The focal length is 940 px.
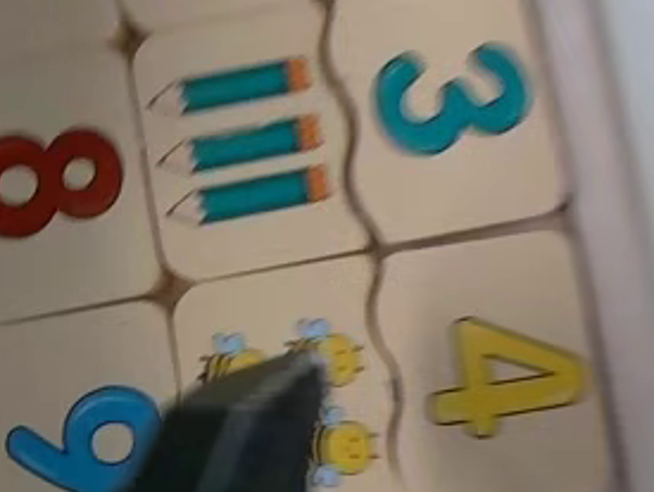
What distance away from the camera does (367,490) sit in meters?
0.121

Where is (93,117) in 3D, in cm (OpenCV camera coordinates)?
(-3.1, -1.7, 13.6)

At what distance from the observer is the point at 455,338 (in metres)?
0.123

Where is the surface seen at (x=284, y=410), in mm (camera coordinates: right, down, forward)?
(-4, 17, 95)

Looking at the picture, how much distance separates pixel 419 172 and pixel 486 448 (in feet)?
0.125

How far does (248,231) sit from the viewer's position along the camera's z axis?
0.130 m

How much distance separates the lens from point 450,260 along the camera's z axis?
0.125 m

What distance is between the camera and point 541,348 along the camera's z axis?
12.1 cm

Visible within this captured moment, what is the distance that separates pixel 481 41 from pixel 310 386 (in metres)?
0.055

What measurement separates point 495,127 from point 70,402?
68 mm

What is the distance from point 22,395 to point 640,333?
84mm

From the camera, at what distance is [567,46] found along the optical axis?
129 mm

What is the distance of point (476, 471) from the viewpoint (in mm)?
120

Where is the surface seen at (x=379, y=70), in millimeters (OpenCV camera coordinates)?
(7, -24, 131)

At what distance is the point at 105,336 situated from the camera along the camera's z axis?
0.130 m

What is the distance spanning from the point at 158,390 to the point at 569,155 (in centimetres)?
6.4

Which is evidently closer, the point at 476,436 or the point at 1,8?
the point at 476,436

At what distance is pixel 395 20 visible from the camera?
132mm
